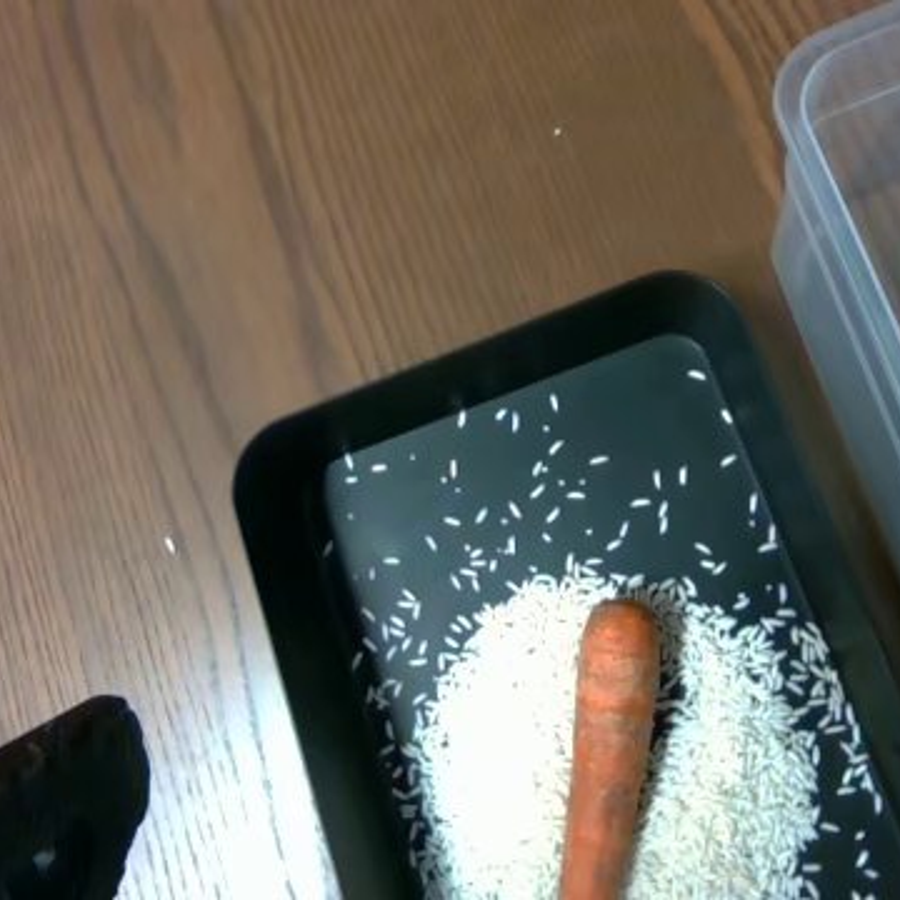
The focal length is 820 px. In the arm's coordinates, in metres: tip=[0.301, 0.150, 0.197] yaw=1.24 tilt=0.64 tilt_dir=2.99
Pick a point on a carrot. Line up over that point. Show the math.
Carrot: pixel (621, 661)
Spot straight below the gripper: (583, 644)
Offset right in the picture ≈ 0.012 m
Offset up in the picture ≈ -0.004 m
Picture right, in the arm's axes = (cos(yaw), sin(yaw)) = (cos(1.24), sin(1.24)) = (0.325, 0.946)
Picture up, in the arm's axes = (-sin(yaw), cos(yaw)) = (-0.946, 0.325)
Move = offset right × picture right + offset up × picture up = 0.012 × (0.325, 0.946) + (-0.004) × (-0.946, 0.325) = (0.008, 0.010) m
Target = tip + move = (0.301, 0.150) + (0.008, 0.010) = (0.309, 0.160) m
Distance to move = √(0.008² + 0.010²) = 0.013 m
Lined up before moving (within 0.02 m)? 0.013 < 0.02, so yes
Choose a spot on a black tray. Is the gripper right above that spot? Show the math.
Black tray: pixel (338, 516)
Spot straight below the gripper: (583, 644)
Offset right in the picture ≈ -0.097 m
Offset up in the picture ≈ 0.046 m
Picture right, in the arm's axes = (cos(yaw), sin(yaw)) = (cos(1.24), sin(1.24)) = (0.325, 0.946)
Picture up, in the arm's axes = (-sin(yaw), cos(yaw)) = (-0.946, 0.325)
Move = offset right × picture right + offset up × picture up = -0.097 × (0.325, 0.946) + 0.046 × (-0.946, 0.325) = (-0.075, -0.077) m
Target = tip + move = (0.301, 0.150) + (-0.075, -0.077) = (0.226, 0.073) m
Distance to move = √((-0.075)² + (-0.077)²) = 0.107 m
Lined up (within 0.02 m)? 0.107 ≥ 0.02, so no
